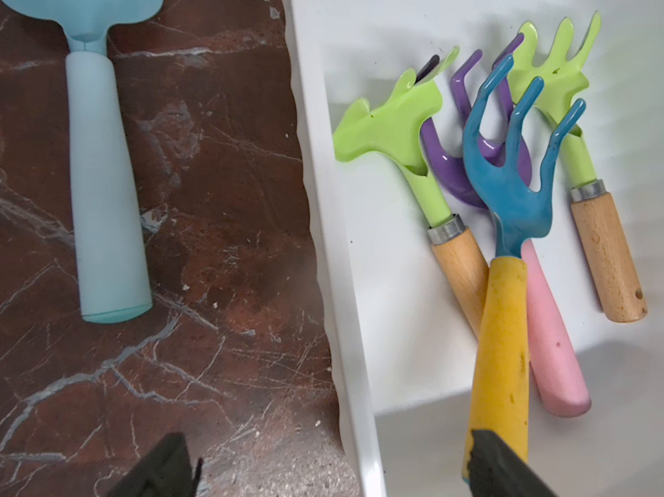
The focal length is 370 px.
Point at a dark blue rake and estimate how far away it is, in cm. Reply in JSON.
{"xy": [505, 324], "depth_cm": 17.8}
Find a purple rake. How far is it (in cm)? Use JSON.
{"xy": [552, 347], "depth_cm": 21.3}
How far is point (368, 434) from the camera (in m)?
0.121
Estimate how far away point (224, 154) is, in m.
0.184
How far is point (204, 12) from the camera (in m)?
0.186
